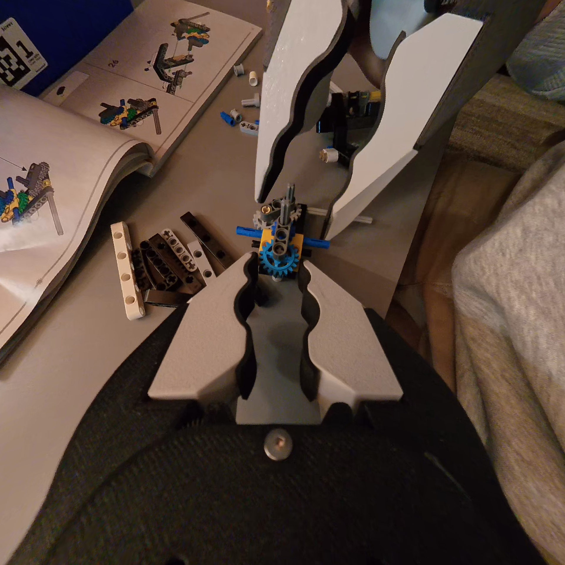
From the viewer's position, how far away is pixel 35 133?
157 mm

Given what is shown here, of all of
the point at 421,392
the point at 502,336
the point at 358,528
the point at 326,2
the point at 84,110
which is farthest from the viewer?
the point at 84,110

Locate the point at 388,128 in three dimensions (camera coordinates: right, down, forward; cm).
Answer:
(4.7, -6.8, 10.5)

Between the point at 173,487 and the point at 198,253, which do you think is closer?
the point at 173,487

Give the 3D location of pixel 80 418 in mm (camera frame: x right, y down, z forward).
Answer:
(-115, 77, 135)

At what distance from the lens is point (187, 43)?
225 mm

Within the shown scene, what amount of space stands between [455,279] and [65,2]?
363mm

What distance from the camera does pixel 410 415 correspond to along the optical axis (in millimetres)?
59

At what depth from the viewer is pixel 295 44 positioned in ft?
0.351

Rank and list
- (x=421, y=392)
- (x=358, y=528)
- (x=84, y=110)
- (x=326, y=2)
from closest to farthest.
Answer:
(x=358, y=528) < (x=421, y=392) < (x=326, y=2) < (x=84, y=110)

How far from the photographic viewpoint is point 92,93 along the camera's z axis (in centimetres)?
20.2

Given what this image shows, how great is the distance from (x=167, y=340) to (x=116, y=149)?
15.0cm

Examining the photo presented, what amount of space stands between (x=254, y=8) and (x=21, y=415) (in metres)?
0.398

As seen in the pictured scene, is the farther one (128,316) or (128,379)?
(128,316)

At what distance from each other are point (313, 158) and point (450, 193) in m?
0.120

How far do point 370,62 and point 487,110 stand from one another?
157.7 centimetres

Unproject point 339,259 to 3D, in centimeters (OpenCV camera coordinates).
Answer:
(4.0, -1.6, 16.8)

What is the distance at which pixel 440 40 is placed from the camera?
0.088m

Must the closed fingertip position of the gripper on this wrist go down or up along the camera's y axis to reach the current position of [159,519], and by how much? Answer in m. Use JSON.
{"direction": "down", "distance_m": 0.055}

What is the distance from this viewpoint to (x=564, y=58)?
0.141 metres

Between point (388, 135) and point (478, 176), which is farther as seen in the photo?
point (478, 176)

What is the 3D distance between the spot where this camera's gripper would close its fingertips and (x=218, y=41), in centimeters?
23.7

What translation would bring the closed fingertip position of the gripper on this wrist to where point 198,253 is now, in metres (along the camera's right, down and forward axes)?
(-0.057, -0.005, 0.009)

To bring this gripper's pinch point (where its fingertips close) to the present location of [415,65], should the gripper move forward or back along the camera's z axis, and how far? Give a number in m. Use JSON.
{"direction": "back", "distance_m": 0.059}

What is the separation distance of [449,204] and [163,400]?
23.9cm

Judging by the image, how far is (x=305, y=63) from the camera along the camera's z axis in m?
0.108

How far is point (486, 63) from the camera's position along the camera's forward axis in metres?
0.086
